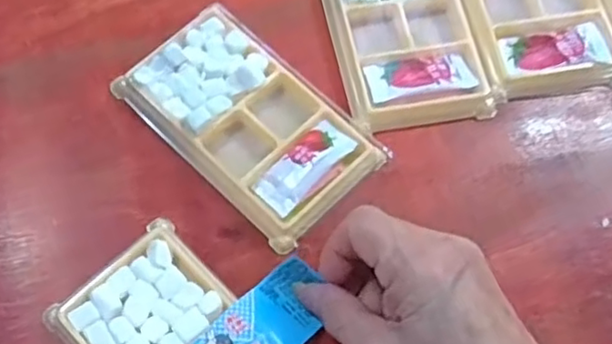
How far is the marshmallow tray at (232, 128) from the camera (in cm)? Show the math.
Endpoints: (166, 39), (335, 205)
Actual size ≈ 13.0 cm
Size in the image = √((335 - 166)² + (205 - 39)²) = 237 px
Focal length ≈ 630 px
Depth = focal length · actual size / size in the image = 630 · 13.0 / 237 = 34.6 cm
